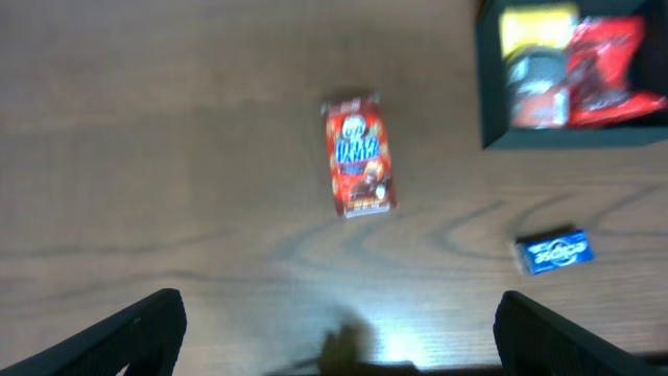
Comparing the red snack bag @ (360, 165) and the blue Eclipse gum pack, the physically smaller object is the blue Eclipse gum pack.
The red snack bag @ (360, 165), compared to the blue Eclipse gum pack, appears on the left side in the image.
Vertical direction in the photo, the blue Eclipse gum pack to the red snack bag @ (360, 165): up.
